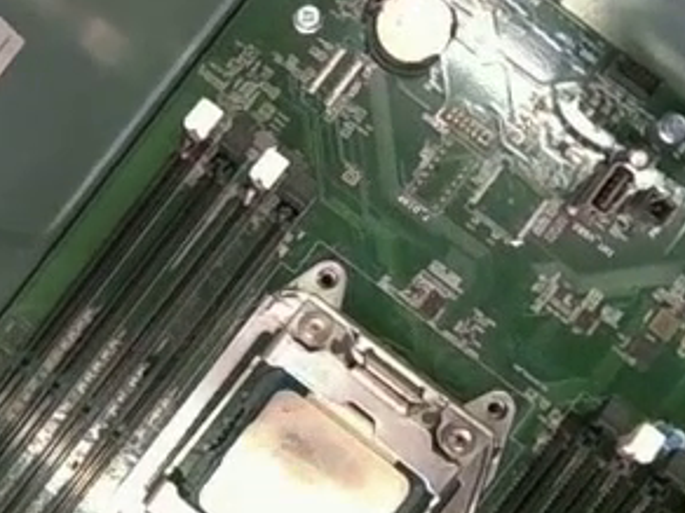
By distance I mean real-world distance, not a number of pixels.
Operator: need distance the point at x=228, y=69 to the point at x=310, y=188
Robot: 4.4 centimeters
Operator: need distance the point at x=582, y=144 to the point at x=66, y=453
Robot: 15.9 centimeters
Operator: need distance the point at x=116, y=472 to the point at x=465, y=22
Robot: 15.1 centimeters
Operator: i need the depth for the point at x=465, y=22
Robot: 25.3 centimeters
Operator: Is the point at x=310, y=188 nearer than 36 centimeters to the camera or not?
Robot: yes
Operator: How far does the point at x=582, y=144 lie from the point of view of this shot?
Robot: 25.5 centimeters
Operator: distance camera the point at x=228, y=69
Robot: 24.7 centimeters
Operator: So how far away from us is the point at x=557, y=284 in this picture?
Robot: 25.3 centimeters
